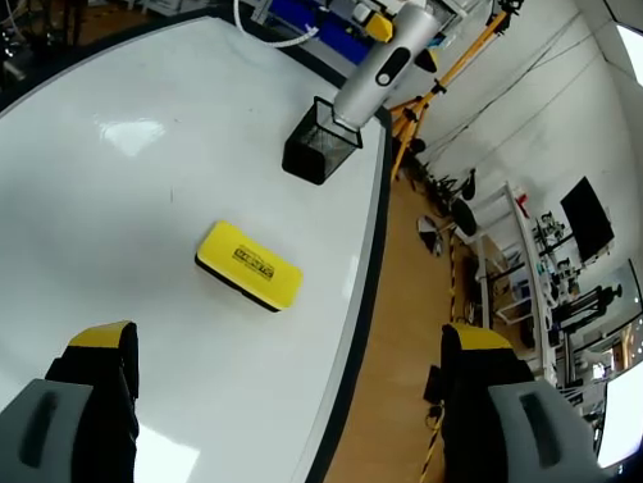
<question>From the camera, how far is the yellow eraser?</question>
<answer>10.4 inches from the camera.</answer>
<question>how long the yellow eraser is?</question>
<answer>My estimate is 4.2 inches.</answer>
